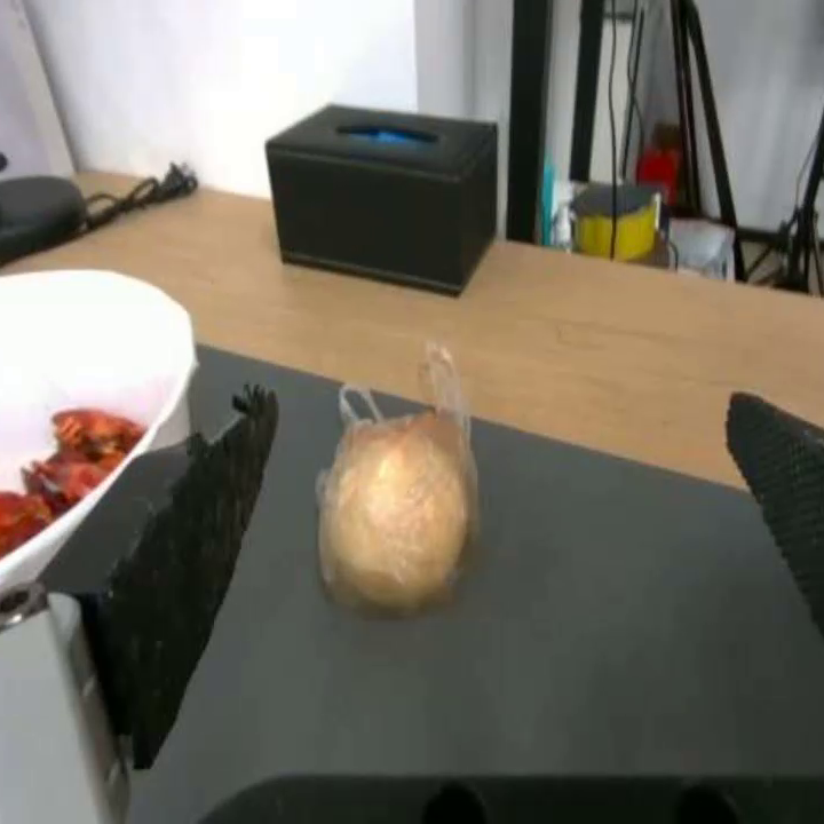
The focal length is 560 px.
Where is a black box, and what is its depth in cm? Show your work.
Pixel: (387, 196)
Opposite edges: (270, 186), (495, 211)
Apparent size = √((495 - 270)² + (211 - 186)²) = 226 px
True size ≈ 22.3 cm
Depth = focal length · true size / apparent size = 560 · 22.3 / 226 = 55.3 cm
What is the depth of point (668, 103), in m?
2.469
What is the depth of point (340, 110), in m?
0.588
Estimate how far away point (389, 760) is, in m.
0.245
